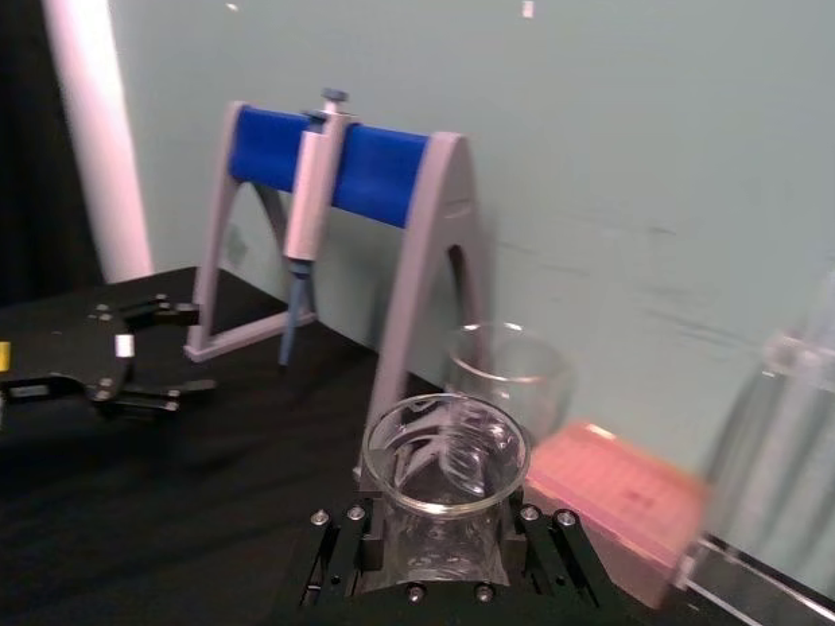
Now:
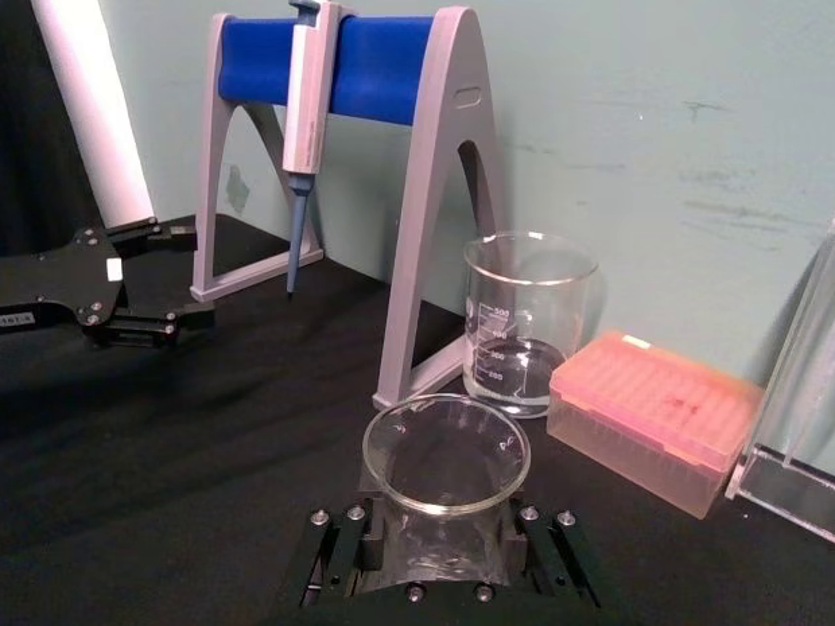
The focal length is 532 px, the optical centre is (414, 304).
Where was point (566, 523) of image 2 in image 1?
on the gripper
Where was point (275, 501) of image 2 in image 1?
[258, 573]
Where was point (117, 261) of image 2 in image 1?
[127, 338]
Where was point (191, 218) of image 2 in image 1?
[191, 274]
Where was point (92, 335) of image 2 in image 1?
[99, 408]
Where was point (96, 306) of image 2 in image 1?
[105, 382]
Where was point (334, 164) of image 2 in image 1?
[331, 237]
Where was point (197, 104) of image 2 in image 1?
[204, 165]
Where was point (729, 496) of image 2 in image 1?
[679, 586]
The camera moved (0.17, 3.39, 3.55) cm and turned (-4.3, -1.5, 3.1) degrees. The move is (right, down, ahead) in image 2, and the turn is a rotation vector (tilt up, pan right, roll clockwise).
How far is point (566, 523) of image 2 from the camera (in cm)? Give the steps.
Match in image 1: it moves with the camera, so can't triangulate
Estimated depth: about 13.9 cm
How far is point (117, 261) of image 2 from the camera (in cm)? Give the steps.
Match in image 1: (127, 338)
Lens distortion: small
Corrected for the turn = (127, 338) rotated by (4.3, 1.5, -3.1) degrees = (147, 313)
Disparity in y = 313 - 261 = 52 px
Pixels from centre = 313 - 304 = 9 px
Depth = (focal length * move down - pixels from centre * move ahead) / disparity = (532 * 3.39 - 9 * 3.55) / 52 = (1803.48 - 31.95) / 52 = 1771.53 / 52 = 34.1 cm
